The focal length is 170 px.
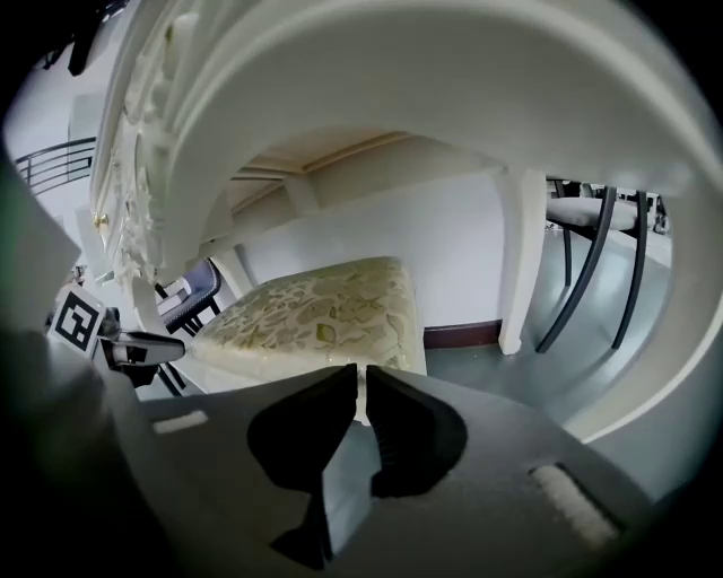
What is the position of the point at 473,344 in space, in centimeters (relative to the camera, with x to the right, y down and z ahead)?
(39.0, 20.6, 51.1)

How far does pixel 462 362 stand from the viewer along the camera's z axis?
0.481 metres

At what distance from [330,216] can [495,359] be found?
67.3cm

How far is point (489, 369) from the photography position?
1.396 feet

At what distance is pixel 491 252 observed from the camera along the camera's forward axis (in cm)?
38.0

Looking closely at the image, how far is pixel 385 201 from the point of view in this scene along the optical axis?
1.296ft

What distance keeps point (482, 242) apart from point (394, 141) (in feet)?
1.048

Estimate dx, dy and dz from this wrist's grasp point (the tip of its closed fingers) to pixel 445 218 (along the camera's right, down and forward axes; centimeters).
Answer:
(21.5, -21.7, 27.3)

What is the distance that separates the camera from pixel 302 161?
0.284 meters

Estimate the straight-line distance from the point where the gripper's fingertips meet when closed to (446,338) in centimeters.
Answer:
53.3

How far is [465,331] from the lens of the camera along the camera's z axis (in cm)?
50.0

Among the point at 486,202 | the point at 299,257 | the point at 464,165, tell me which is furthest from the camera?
the point at 299,257

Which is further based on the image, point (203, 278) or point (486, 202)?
point (203, 278)

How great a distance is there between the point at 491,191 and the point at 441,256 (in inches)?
8.19

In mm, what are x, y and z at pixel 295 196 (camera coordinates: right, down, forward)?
(-133, -180, 313)

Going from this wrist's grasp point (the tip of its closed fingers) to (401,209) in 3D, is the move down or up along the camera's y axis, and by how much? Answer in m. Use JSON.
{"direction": "up", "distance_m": 0.241}

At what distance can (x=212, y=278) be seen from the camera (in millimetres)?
542

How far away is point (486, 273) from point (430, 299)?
17.5 cm

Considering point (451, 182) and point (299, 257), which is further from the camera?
point (299, 257)

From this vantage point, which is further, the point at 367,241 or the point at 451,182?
the point at 367,241

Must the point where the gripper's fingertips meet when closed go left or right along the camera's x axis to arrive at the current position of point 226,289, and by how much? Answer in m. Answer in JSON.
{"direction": "left", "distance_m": 0.547}

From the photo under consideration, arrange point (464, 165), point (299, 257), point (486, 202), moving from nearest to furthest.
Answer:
1. point (464, 165)
2. point (486, 202)
3. point (299, 257)

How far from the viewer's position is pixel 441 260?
0.431m

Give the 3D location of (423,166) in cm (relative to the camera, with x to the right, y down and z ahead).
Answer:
(13.4, -25.7, 31.4)

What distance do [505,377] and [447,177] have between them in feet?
1.863

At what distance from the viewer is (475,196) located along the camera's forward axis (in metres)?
0.335

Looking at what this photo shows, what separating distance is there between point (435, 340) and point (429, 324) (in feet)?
0.219
